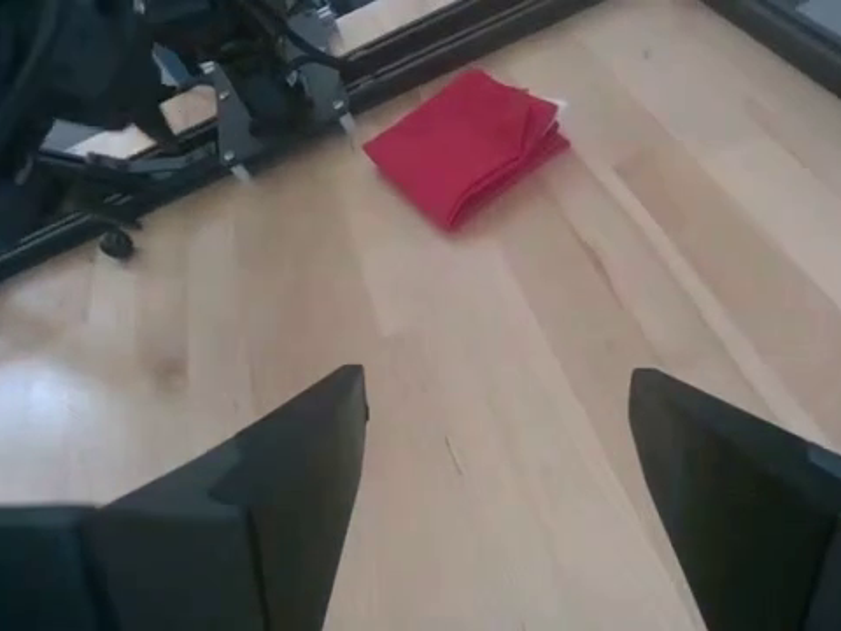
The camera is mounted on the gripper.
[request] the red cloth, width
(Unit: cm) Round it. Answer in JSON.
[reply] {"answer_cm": 11}
